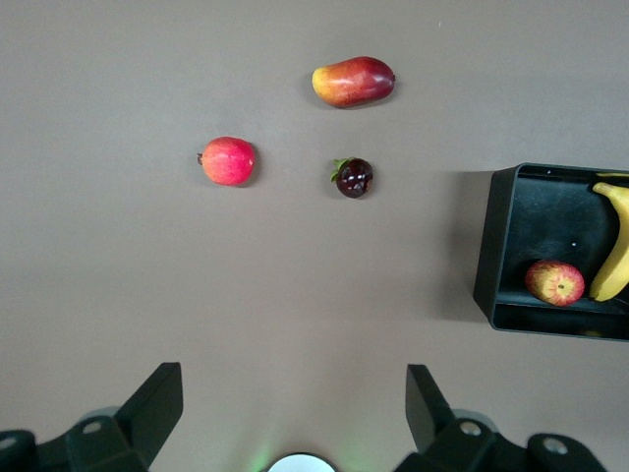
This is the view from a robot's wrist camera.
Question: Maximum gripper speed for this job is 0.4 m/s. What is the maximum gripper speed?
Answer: The maximum gripper speed is 0.4 m/s.

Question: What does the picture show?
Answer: A gripper's two dark fingers are seen over a plain grey surface with several fruits on it and a dark tray holding more fruit at the right.

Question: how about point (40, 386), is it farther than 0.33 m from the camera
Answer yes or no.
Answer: Yes

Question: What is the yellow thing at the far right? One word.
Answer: Banana

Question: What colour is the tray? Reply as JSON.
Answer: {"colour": "black"}

